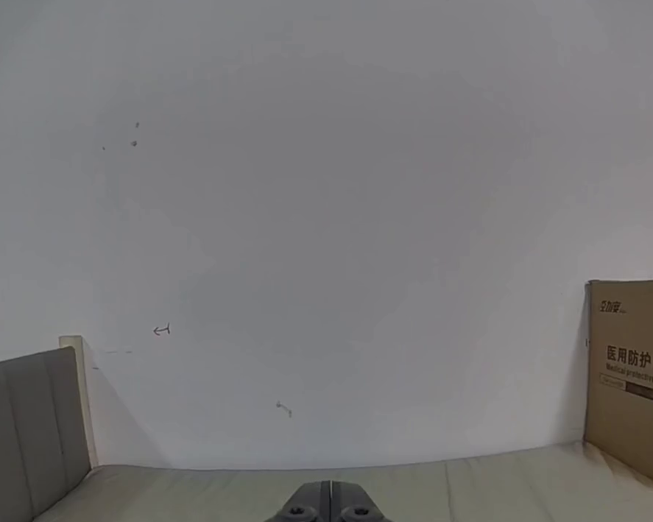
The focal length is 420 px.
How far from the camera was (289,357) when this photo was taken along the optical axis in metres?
1.074

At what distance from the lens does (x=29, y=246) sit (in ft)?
3.539

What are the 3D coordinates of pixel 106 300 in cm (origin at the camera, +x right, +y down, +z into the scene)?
(-62.3, 9.9, 107.4)

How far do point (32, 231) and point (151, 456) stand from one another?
0.771 m

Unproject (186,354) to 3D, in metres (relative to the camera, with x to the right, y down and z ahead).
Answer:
(-0.380, 0.248, 1.068)

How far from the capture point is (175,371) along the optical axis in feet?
3.489

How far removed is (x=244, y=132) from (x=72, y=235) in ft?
1.918

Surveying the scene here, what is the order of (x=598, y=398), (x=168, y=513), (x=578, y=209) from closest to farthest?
(x=168, y=513)
(x=598, y=398)
(x=578, y=209)

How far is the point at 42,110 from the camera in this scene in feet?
3.662

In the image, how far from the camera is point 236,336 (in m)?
1.076

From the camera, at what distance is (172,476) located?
961 mm

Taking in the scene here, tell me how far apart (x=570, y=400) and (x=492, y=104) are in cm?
92.5

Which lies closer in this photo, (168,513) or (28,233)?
(168,513)

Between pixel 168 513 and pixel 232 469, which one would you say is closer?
pixel 168 513

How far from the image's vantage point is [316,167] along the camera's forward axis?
1116mm

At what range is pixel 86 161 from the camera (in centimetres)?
110.5

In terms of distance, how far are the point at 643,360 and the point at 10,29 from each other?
7.607 ft

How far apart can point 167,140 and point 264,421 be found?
831 millimetres

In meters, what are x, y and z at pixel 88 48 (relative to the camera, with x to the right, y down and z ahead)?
(-0.778, -0.721, 1.136)

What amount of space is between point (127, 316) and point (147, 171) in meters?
0.412

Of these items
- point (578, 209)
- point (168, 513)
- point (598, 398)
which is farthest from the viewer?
point (578, 209)

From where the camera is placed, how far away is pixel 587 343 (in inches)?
43.16
